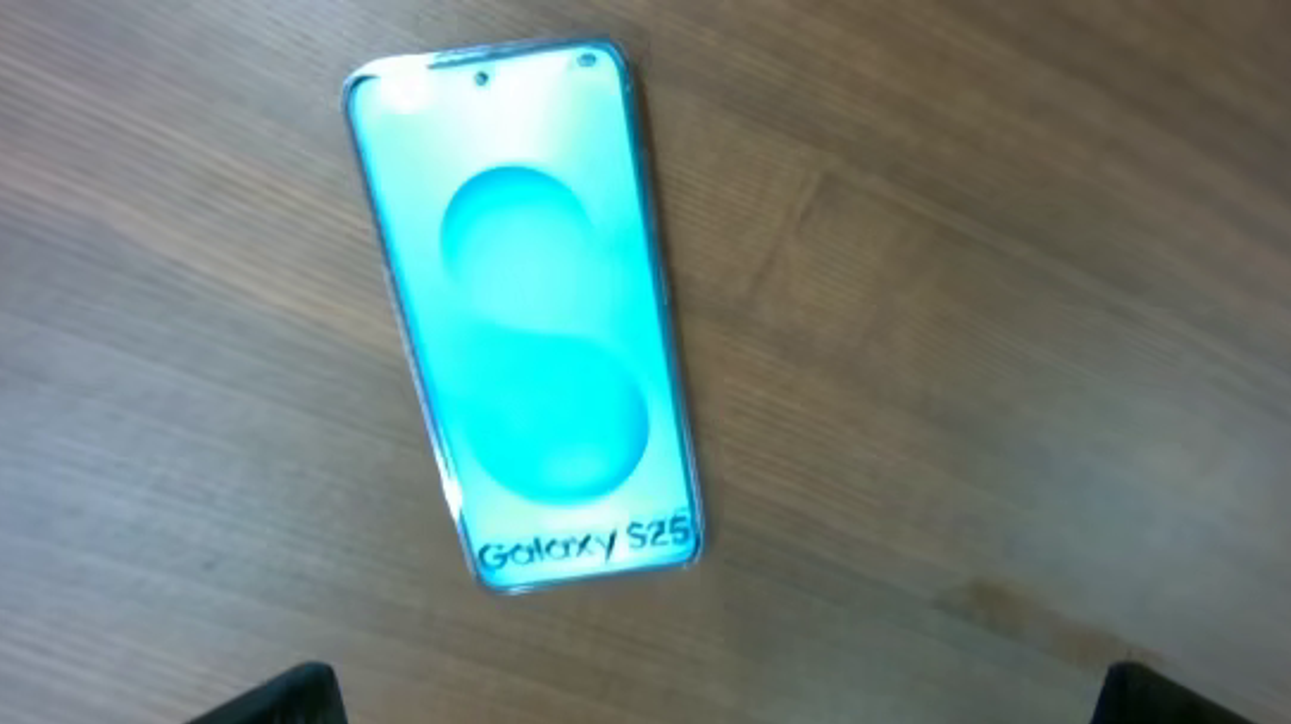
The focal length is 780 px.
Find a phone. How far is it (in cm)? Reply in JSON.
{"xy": [499, 134], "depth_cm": 19.0}
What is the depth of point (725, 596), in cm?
24.9
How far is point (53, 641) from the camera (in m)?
0.238
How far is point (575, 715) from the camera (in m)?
0.261
